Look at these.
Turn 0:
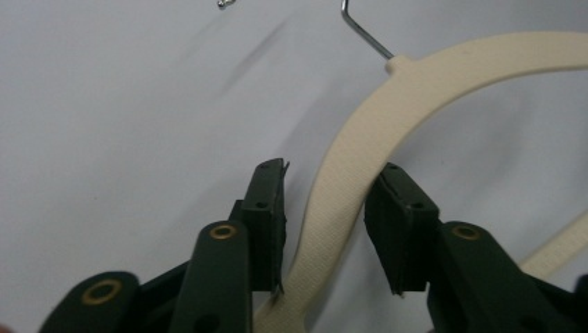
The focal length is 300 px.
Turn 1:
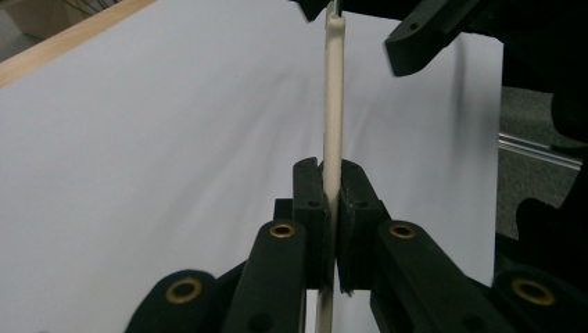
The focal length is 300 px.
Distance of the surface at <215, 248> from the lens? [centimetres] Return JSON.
{"result_cm": 21.3}
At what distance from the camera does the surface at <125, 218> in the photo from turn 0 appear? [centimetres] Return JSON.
{"result_cm": 11.3}
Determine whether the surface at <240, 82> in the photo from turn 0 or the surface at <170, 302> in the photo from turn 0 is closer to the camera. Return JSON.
{"result": "surface at <170, 302> in the photo from turn 0"}
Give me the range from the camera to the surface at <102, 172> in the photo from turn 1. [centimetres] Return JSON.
{"result_cm": 25.5}
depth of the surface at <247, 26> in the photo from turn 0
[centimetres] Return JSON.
{"result_cm": 16.1}
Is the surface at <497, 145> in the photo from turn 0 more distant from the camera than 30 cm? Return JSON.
{"result": false}
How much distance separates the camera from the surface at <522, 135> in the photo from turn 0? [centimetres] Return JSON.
{"result_cm": 13.6}
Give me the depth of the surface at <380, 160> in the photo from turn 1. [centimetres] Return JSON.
{"result_cm": 26.4}
